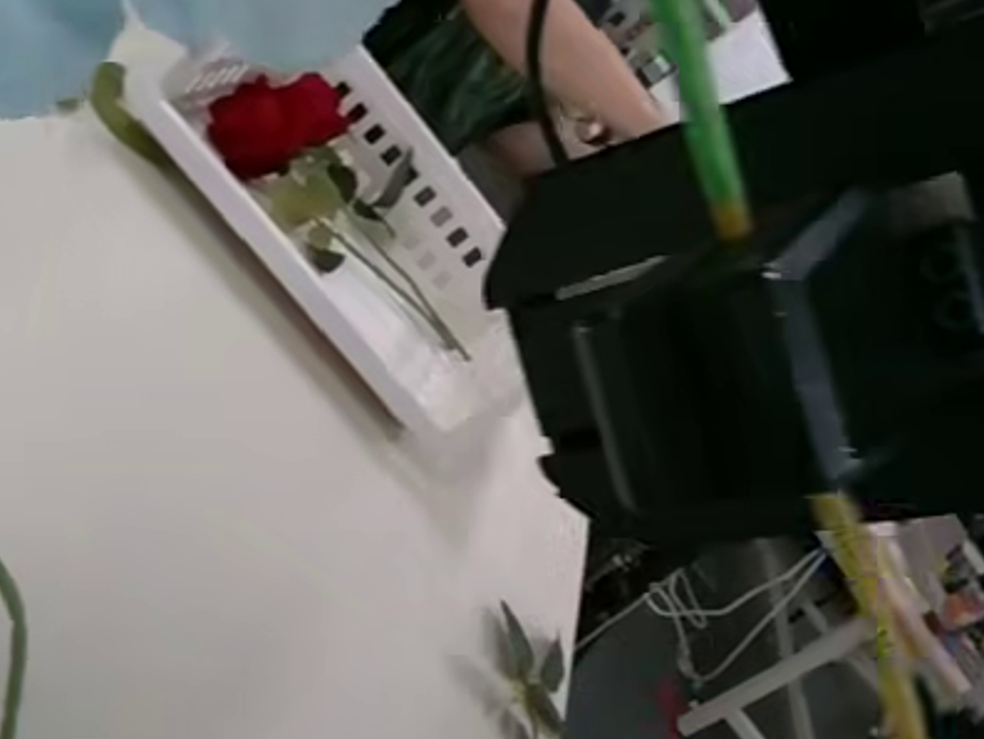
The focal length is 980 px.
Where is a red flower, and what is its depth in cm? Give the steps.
Position in the image: (276, 120)
Edge pixels: (252, 79), (299, 155)
Span in pixels = sqrt((299 - 252)**2 + (155 - 79)**2) = 89 px
True span ~ 6.8 cm
Distance = focal length * true span / span in pixels = 980 * 6.8 / 89 = 74.9 cm
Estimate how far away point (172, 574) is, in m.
0.469
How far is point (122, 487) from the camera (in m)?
0.475
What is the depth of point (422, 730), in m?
0.558
